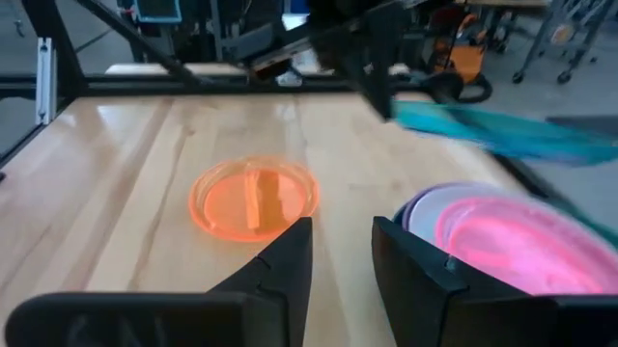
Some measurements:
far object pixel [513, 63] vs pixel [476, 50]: pixel [513, 63]
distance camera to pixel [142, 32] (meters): 2.41
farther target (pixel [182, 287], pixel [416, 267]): pixel [182, 287]
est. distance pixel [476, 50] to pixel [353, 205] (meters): 3.03
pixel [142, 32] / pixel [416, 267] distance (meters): 2.92
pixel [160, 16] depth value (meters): 2.25
